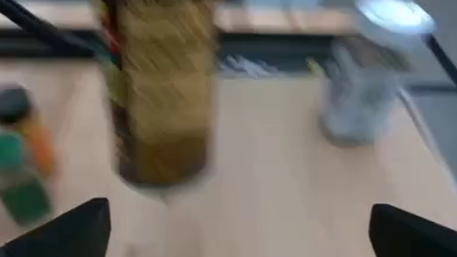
In image coordinates, the green-lidded spice jar at (x=1, y=149) lies on the following side of the gripper: left.
Along the image's vertical axis, the green-lidded spice jar at (x=1, y=149) is displaced from the lid at (x=9, y=105) in this direction: down.
